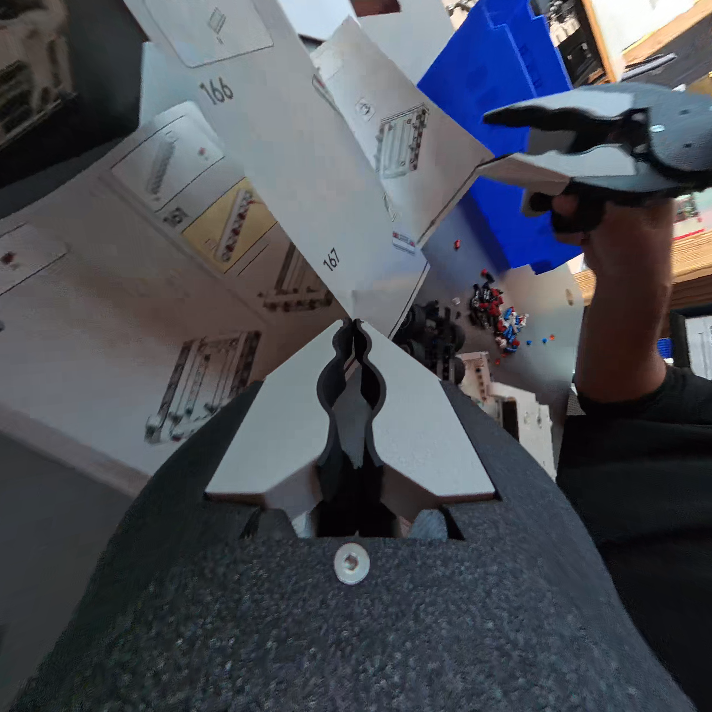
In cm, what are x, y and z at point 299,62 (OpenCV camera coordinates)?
(-2.6, -13.4, 13.7)

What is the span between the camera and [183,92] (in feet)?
0.61

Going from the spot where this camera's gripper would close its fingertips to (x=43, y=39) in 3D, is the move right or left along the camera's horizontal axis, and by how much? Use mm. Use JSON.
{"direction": "left", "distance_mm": 103}

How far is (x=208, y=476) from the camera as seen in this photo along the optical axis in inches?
2.66

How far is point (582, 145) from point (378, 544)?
33.4cm

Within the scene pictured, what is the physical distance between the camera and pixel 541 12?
2.07 metres

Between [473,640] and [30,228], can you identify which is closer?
[473,640]

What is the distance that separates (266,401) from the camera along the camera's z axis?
3.47 inches

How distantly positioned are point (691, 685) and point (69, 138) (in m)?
0.57

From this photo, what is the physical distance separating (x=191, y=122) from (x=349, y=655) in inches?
8.93

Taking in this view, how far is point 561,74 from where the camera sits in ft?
1.36

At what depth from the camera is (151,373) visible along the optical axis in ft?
0.48

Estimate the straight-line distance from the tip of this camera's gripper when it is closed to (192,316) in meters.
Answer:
0.09

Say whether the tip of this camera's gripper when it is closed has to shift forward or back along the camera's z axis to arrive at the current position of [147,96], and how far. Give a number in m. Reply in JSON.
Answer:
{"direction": "forward", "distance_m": 0.020}

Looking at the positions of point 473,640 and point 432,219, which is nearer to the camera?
point 473,640

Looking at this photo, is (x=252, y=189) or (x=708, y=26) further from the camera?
(x=708, y=26)

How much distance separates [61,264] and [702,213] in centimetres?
469.9

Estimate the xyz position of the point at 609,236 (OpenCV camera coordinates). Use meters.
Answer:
(0.223, -0.106, 0.263)

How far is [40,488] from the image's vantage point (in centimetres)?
12.2

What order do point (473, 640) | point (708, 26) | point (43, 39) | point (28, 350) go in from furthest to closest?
point (708, 26)
point (28, 350)
point (43, 39)
point (473, 640)

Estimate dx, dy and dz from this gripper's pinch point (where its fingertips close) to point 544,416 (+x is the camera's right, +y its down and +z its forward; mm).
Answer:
(125, 54, 46)

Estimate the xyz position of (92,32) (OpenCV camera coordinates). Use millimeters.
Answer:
(-96, -119, 109)

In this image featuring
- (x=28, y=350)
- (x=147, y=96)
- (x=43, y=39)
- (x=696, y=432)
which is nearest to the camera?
(x=43, y=39)

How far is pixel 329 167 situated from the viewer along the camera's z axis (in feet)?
0.50

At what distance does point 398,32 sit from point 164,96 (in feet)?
1.11

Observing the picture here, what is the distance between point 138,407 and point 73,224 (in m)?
0.09

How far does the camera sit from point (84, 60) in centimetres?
11.5
